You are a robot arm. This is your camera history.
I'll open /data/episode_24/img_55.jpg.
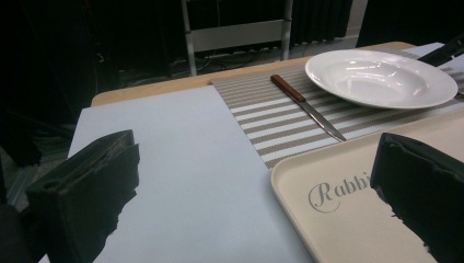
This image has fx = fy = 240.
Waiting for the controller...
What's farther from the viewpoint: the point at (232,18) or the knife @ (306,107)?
the point at (232,18)
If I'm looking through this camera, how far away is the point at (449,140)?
about 11.4 inches
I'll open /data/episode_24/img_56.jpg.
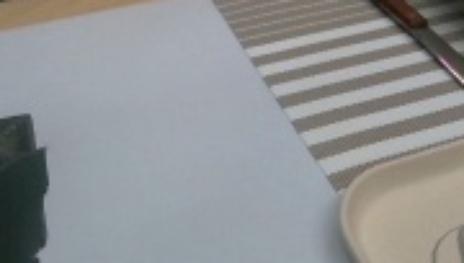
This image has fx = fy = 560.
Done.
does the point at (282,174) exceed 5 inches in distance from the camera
yes
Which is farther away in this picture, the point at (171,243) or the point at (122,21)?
the point at (122,21)
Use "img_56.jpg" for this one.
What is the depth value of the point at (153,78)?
about 13.5 inches
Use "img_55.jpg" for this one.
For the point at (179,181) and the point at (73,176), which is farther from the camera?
the point at (179,181)
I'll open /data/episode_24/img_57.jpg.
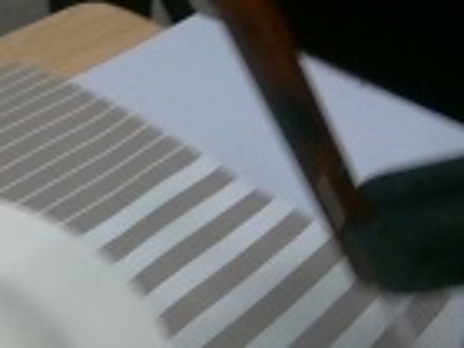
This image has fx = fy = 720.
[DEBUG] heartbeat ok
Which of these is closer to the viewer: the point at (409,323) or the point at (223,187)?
the point at (409,323)
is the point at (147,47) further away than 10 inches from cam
yes
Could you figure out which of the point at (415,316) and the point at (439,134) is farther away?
the point at (439,134)
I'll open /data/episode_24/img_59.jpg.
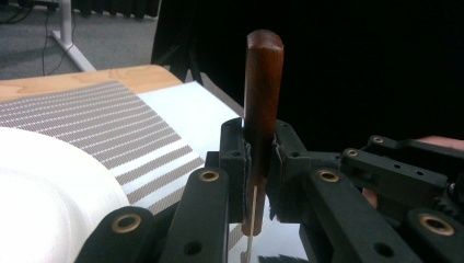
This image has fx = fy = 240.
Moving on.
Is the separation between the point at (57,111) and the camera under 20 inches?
yes
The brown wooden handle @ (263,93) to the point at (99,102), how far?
about 11.2 inches
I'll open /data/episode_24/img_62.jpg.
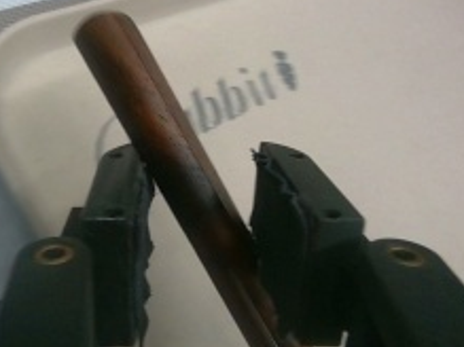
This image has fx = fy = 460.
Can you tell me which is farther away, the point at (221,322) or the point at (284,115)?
the point at (284,115)
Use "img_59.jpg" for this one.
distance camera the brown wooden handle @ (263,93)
about 3.4 inches
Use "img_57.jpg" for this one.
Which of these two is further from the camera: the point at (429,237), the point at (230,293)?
the point at (230,293)
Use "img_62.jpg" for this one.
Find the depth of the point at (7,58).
about 5.3 inches
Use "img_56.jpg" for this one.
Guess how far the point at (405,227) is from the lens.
about 9.2 inches
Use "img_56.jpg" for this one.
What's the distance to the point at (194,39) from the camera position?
about 14.7 inches
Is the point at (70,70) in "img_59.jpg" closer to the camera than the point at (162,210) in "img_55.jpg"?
no
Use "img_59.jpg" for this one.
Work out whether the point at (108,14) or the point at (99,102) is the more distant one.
the point at (108,14)
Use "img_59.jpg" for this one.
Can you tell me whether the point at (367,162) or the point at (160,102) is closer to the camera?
the point at (367,162)
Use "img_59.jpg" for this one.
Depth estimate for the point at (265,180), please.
about 3.9 inches
